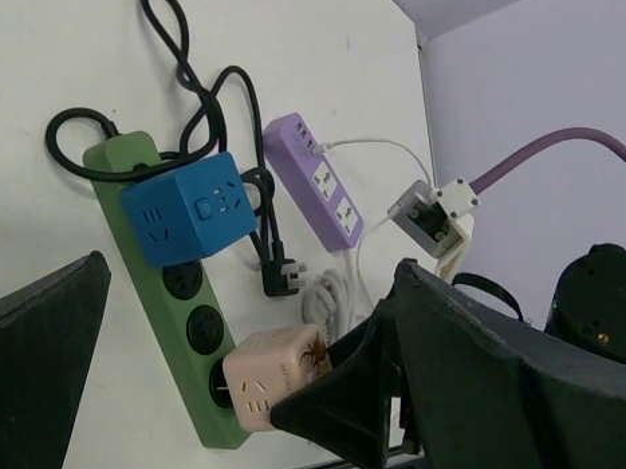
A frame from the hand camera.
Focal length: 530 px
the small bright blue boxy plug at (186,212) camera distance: 33 cm.
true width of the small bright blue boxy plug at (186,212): 8 cm.
